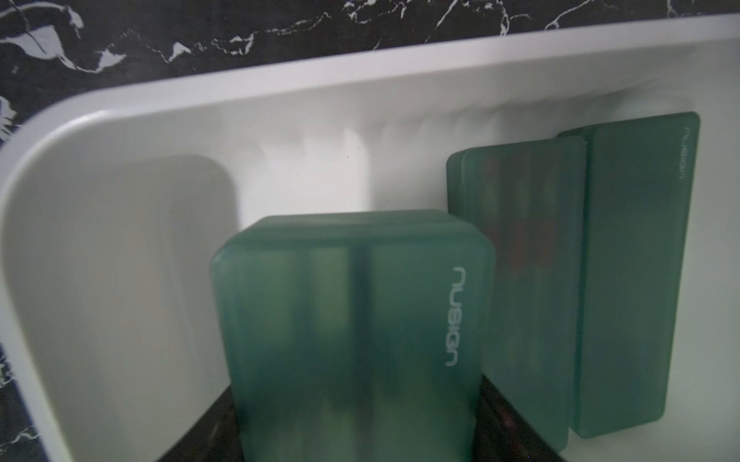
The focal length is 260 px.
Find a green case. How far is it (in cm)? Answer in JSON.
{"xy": [641, 153], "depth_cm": 14.0}
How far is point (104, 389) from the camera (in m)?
0.10
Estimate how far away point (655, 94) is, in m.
0.16
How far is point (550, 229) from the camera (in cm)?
14.3
